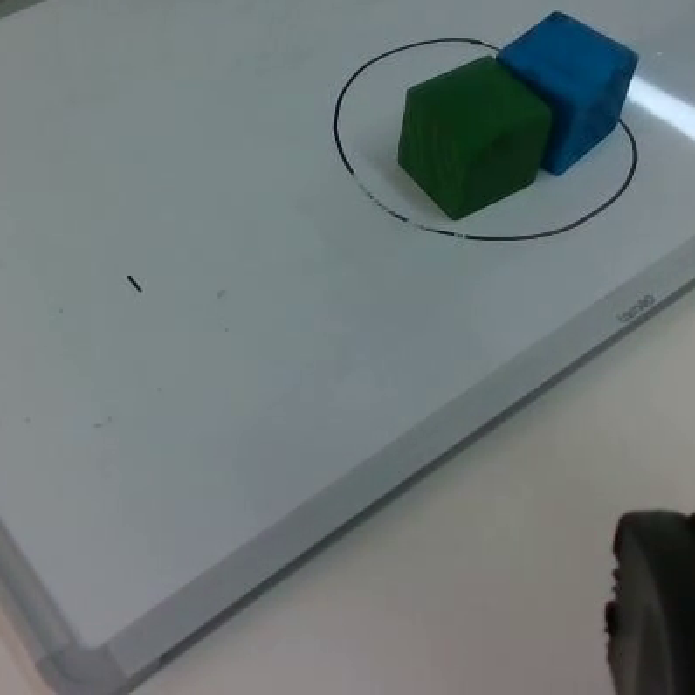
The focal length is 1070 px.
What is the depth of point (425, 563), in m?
0.41
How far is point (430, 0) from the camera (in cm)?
63.5
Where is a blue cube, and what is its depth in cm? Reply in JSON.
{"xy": [563, 58], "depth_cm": 51.5}
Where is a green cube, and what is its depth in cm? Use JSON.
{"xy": [477, 126], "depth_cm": 48.8}
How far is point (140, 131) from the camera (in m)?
0.57
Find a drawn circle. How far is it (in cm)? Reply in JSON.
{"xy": [563, 201], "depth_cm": 52.7}
